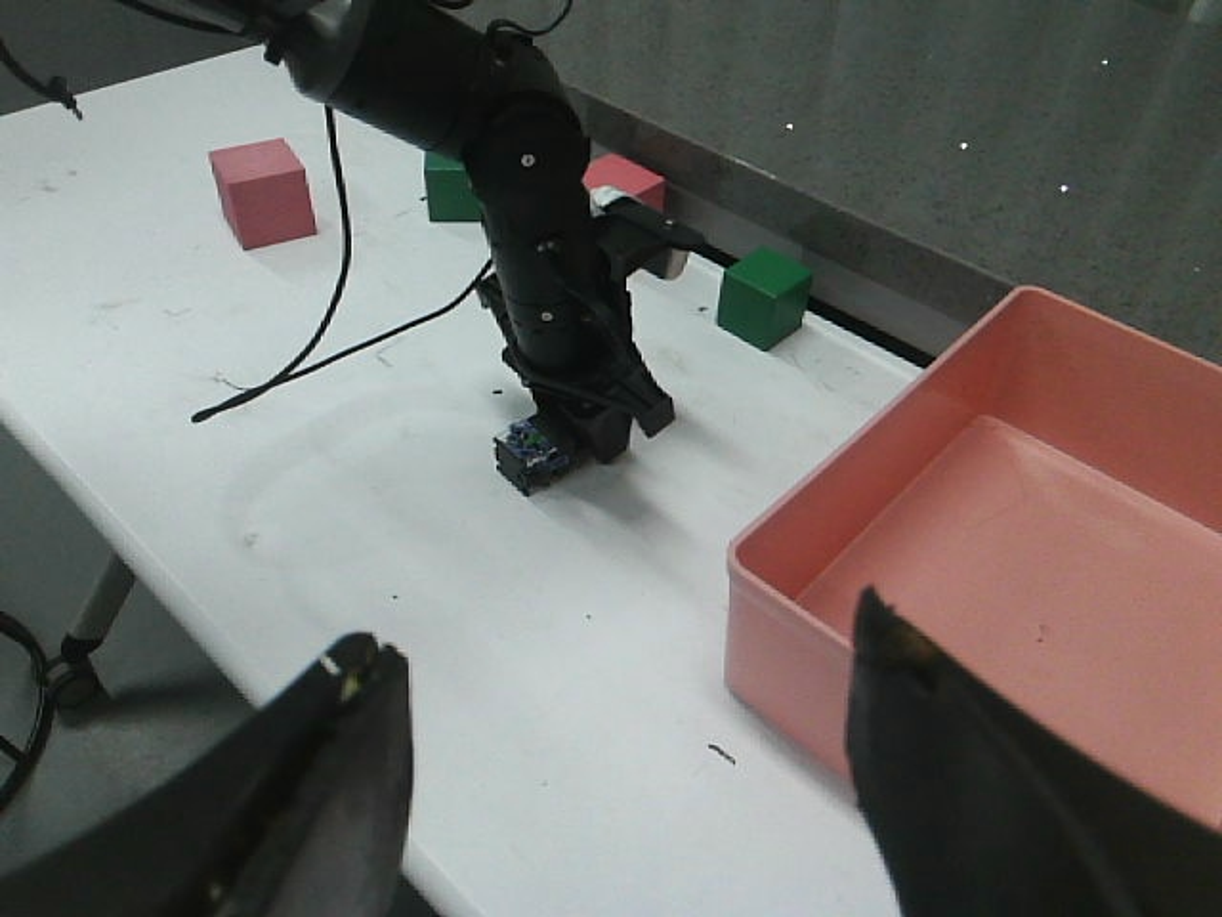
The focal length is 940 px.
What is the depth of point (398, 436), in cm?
60.8
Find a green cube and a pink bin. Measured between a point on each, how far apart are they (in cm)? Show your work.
Green cube: pixel (766, 287), depth ~ 66.9 cm
Pink bin: pixel (1028, 501), depth ~ 58.6 cm
Difference across the image ~ 20.7 cm
Depth difference = 66.9 - 58.6 = 8.3 cm
Total distance = sqrt(difference across the image**2 + depth difference**2) = sqrt(20.7**2 + 8.3**2) = 22.3 cm
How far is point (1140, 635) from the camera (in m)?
0.518
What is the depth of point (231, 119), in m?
0.910
